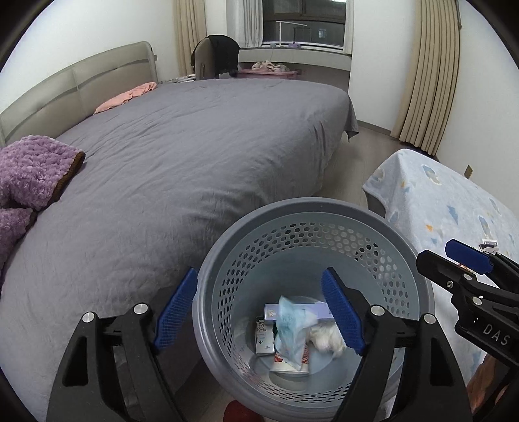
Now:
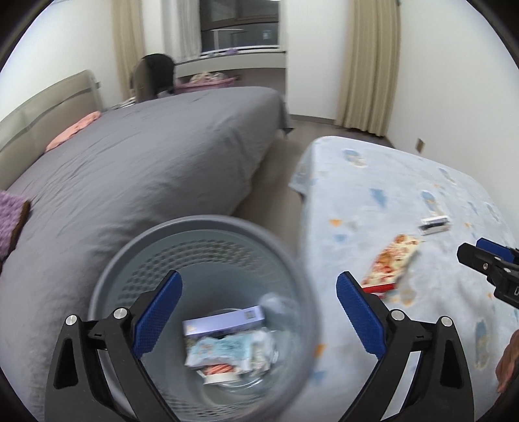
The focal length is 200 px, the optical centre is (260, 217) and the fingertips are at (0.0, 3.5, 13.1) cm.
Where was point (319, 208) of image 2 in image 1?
[416, 213]
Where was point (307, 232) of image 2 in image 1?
[411, 232]
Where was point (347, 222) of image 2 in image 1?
[436, 229]
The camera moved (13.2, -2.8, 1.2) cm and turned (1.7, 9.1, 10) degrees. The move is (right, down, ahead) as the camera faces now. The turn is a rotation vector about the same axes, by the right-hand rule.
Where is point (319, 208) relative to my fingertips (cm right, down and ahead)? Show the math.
Match in image 1: (416, 213)
Lens distortion: too large to triangulate
Estimated depth ≈ 29.4 cm
Right of the camera ≈ 9.0 cm
Down from the camera ≈ -1.3 cm
From the fingertips = (right, down, depth) - fingertips = (9.0, -1.3, 29.4) - (0.0, 3.5, 13.1) = (9.0, -4.8, 16.3) cm
Would the fingertips close on that exact spot? no
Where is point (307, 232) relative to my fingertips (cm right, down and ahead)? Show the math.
Match in image 1: (411, 232)
Lens distortion: too large to triangulate
Estimated depth ≈ 27.1 cm
Right of the camera ≈ 6.6 cm
Down from the camera ≈ 2.1 cm
From the fingertips = (right, down, depth) - fingertips = (6.6, 2.1, 27.1) - (0.0, 3.5, 13.1) = (6.6, -1.4, 14.0) cm
Would the fingertips close on that exact spot? no
